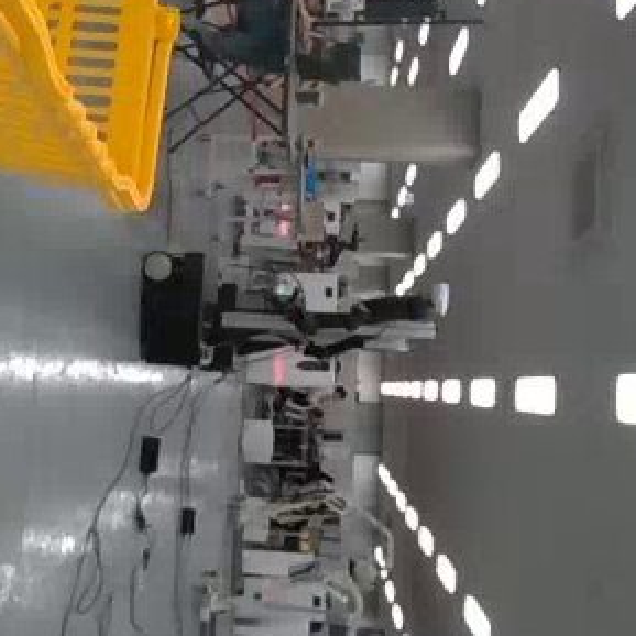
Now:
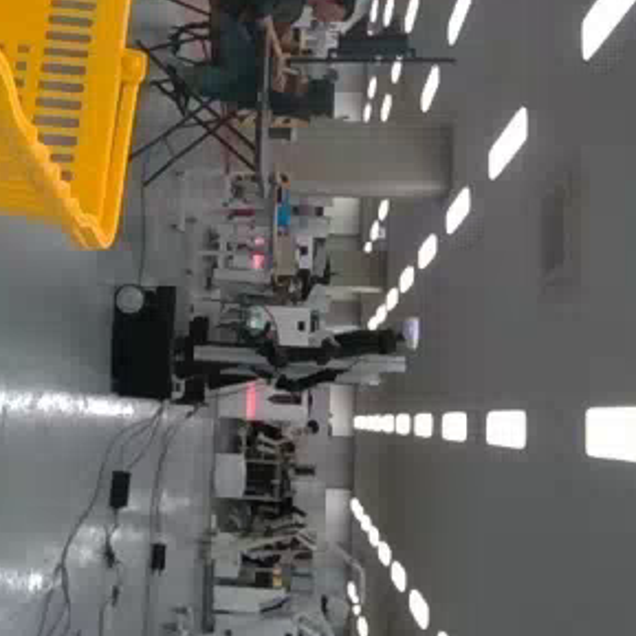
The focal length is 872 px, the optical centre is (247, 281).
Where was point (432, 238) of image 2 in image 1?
[461, 203]
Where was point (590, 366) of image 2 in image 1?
[622, 331]
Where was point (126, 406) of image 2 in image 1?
[155, 372]
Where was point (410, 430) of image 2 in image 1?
[438, 396]
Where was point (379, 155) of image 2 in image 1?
[407, 119]
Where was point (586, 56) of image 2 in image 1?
[620, 15]
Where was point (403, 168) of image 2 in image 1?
[432, 132]
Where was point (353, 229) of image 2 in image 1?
[380, 195]
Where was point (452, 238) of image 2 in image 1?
[481, 203]
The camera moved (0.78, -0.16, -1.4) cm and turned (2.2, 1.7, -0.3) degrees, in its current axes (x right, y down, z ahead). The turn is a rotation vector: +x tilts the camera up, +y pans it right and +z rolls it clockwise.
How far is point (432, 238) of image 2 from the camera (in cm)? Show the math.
In image 1: (461, 203)
Lens distortion: small
Without the rotation = (461, 203) rotated by (-2.2, -1.7, 0.3) degrees = (434, 238)
Disparity in x = 434 − 432 = 2 px, too small to triangulate
Estimated depth ≈ 764.1 cm
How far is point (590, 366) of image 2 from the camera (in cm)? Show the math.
In image 1: (622, 331)
Lens distortion: small
Without the rotation = (622, 331) rotated by (-2.2, -1.7, 0.3) degrees = (592, 366)
Disparity in x = 592 − 590 = 2 px, too small to triangulate
Estimated depth ≈ 492.2 cm
